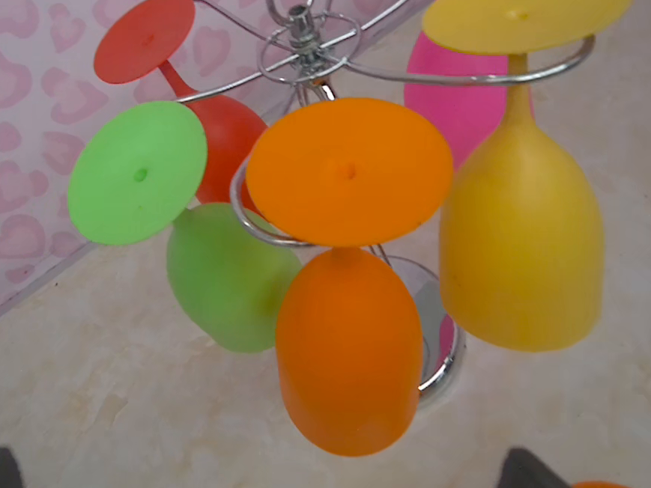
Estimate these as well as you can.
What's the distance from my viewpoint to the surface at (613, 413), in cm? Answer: 44.8 centimeters, roughly.
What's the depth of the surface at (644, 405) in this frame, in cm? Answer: I'd say 44.8 centimeters.
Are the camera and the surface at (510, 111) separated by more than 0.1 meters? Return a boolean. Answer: true
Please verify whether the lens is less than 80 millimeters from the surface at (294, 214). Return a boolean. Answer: false
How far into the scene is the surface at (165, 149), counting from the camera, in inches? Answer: Maybe 9.1 inches.
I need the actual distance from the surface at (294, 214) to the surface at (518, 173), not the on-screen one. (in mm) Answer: 129 millimeters
